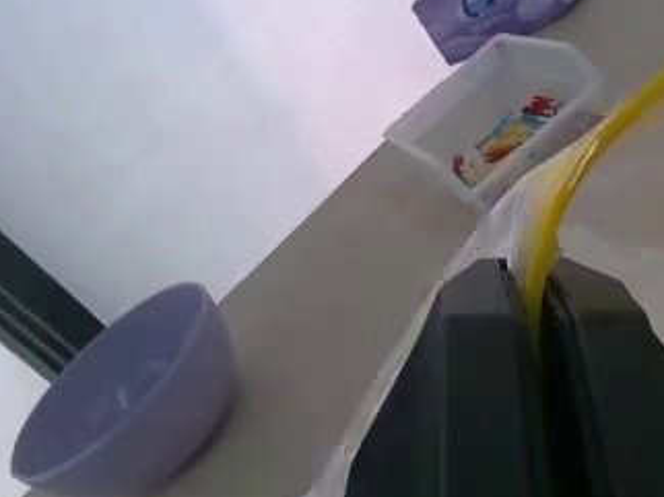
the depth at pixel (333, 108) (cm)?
85.3 centimeters

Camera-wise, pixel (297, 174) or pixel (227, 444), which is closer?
pixel (227, 444)

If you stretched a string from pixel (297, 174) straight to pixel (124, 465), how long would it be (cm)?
46.6 centimeters

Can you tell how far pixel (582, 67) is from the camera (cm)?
41.5 centimeters

